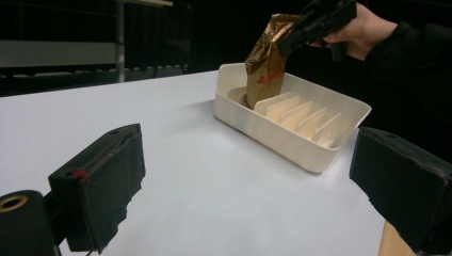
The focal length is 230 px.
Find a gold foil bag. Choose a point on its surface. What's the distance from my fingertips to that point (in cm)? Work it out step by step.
Where the fingertips would meet: at (245, 143), depth ≈ 11.4 cm
Gold foil bag: at (265, 61), depth ≈ 35.7 cm
Forward = object depth - fingertip depth = 35.7 - 11.4 = 24.3 cm
Right of the fingertips ≈ 5.2 cm
Down from the fingertips ≈ -11.1 cm
Distance = sqrt(forward^2 + right^2 + down^2) = sqrt(24.3^2 + 5.2^2 + (-11.1)^2) = 27.2 cm
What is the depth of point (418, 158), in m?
0.066
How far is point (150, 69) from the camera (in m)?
2.474
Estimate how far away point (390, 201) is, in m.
0.075
